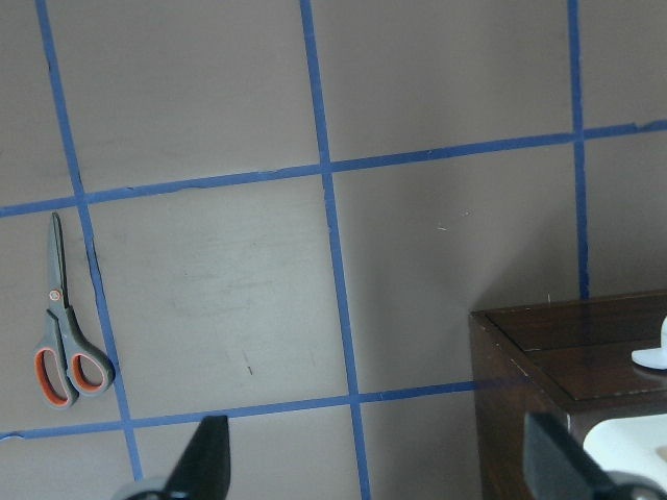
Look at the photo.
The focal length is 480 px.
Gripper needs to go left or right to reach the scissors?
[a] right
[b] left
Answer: [b] left
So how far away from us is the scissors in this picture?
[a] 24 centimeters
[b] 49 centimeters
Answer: [b] 49 centimeters
